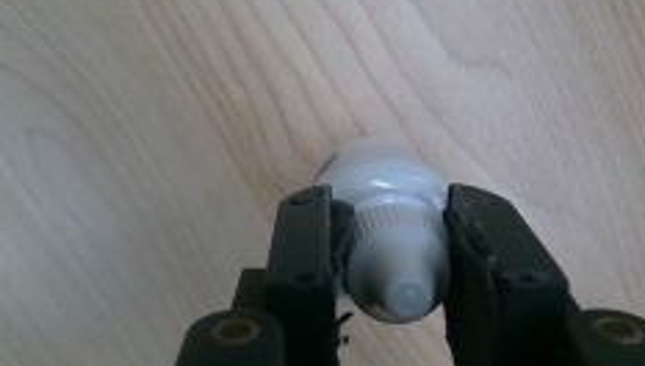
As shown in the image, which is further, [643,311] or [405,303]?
[643,311]

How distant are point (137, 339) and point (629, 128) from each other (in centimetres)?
16.6

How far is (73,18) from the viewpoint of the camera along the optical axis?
0.563 feet

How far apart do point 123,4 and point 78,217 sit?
0.063 metres

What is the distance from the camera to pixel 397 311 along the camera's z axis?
9.3 centimetres

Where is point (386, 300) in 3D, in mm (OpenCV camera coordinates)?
(10, 18, 93)

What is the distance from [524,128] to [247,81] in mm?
84

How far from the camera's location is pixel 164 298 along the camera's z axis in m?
0.185

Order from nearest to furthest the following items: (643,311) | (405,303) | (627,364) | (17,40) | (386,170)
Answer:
1. (627,364)
2. (405,303)
3. (386,170)
4. (17,40)
5. (643,311)

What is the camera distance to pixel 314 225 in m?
0.094

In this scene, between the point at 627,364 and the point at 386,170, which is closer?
the point at 627,364

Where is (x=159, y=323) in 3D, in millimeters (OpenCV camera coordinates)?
(-50, 43, 186)

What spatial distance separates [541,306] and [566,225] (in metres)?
0.122

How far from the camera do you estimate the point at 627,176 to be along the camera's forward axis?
0.185 meters

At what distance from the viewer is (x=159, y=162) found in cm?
17.9

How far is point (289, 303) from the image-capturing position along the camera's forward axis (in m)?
0.078

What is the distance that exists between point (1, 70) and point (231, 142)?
0.067m

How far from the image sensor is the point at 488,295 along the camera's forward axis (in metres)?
0.080

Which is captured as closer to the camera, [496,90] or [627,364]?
[627,364]

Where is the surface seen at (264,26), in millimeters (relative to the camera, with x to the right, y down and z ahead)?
(-16, -44, 174)

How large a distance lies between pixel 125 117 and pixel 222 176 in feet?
0.105

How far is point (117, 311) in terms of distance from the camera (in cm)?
18.5

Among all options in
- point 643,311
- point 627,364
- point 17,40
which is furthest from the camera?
point 643,311
